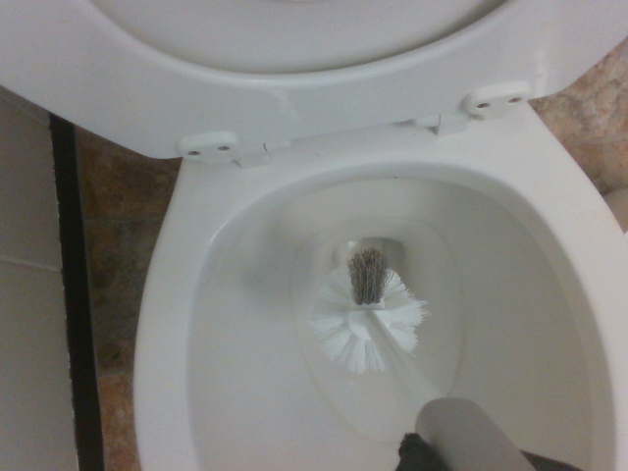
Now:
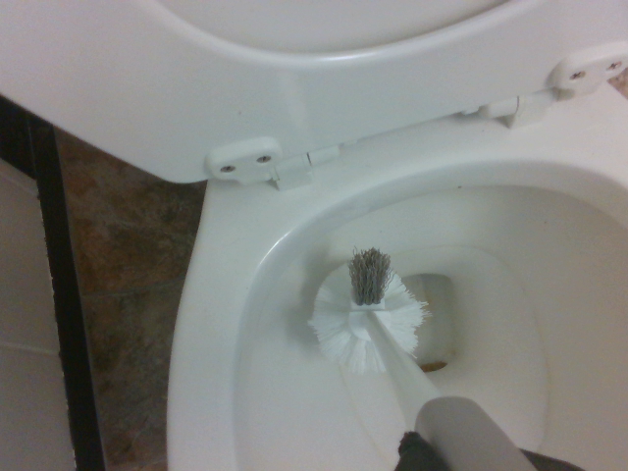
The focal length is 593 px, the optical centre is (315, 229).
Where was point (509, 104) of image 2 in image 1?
[432, 119]
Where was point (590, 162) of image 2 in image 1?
[498, 171]
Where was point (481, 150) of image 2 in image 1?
[411, 151]
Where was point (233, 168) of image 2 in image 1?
[198, 152]
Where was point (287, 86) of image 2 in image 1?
[240, 99]
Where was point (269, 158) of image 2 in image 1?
[228, 148]
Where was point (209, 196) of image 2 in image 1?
[182, 169]
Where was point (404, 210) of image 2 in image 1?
[357, 186]
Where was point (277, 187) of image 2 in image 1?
[239, 165]
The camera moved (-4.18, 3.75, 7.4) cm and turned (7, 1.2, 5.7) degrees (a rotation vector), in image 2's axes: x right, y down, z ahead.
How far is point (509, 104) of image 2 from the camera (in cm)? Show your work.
Same point in image 1: (432, 119)
Lens distortion: small
Corrected for the turn = (432, 119) rotated by (-7, -1.2, -5.7) degrees = (410, 183)
Parallax in x = 410 − 509 = -99 px
Pixels from centre = 410 − 315 = 95 px
Depth = (focal length × move right − pixels from centre × move ahead) / parallax = (593 × (-4.18) − 95 × 7.4) / (-99) = (-2478.74 − 703) / (-99) = -3181.74 / (-99) = 32.1 cm
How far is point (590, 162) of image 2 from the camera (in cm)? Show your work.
Same point in image 1: (498, 171)
Lens distortion: small
Corrected for the turn = (498, 171) rotated by (-7, -1.2, -5.7) degrees = (480, 227)
Parallax in x = 480 − 590 = -110 px
Pixels from centre = 480 − 315 = 165 px
Depth = (focal length × move right − pixels from centre × move ahead) / parallax = (593 × (-4.18) − 165 × 7.4) / (-110) = (-2478.74 − 1221) / (-110) = -3699.74 / (-110) = 33.6 cm
